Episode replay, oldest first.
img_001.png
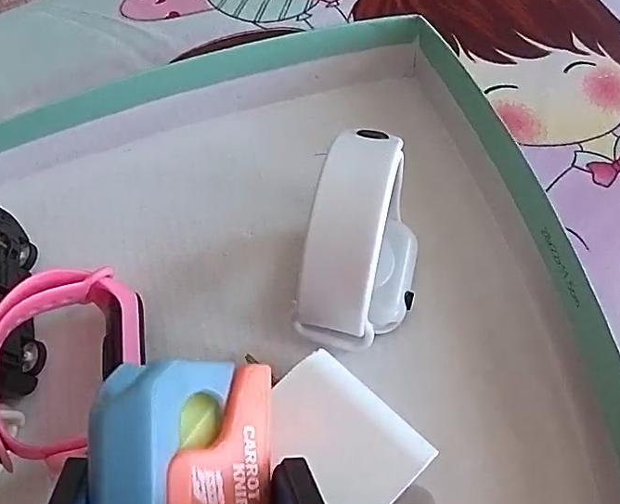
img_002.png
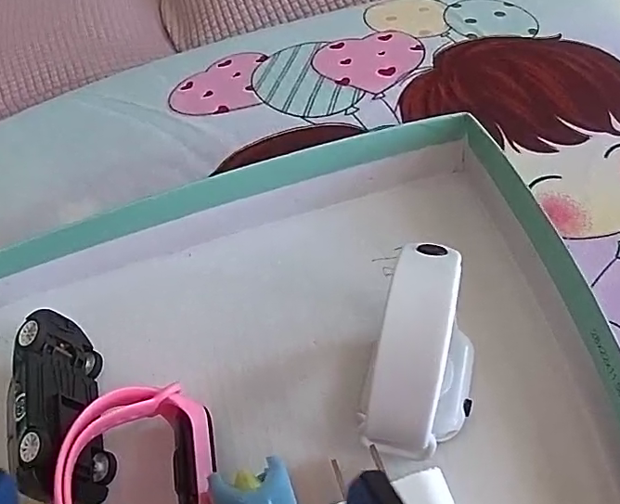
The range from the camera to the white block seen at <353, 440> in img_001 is 5.2 inches.
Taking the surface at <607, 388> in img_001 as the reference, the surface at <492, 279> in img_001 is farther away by 1.6 inches.
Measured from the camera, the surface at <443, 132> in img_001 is 8.6 inches away.
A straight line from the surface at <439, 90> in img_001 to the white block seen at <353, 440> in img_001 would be 5.7 inches long.
